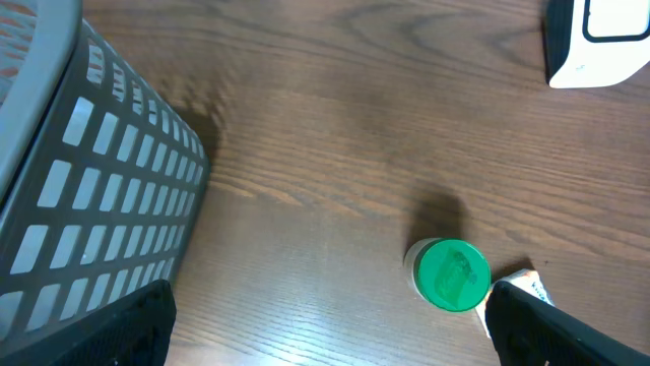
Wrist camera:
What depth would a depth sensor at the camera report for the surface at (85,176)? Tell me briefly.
Relative to the camera, the surface at (85,176) sits at a depth of 192 mm.
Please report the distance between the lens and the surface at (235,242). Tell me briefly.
The distance between the lens and the surface at (235,242) is 401 mm.
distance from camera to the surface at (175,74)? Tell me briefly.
The surface at (175,74) sits 442 mm from the camera.
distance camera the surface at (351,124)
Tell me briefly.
The z-distance from the camera to the surface at (351,124) is 415 mm.
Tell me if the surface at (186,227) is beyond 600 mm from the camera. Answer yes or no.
no
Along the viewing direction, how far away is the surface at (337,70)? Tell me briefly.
From the viewpoint of this photo, the surface at (337,70) is 427 mm away.
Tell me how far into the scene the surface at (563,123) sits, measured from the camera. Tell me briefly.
Along the camera's viewing axis, the surface at (563,123) is 398 mm out.
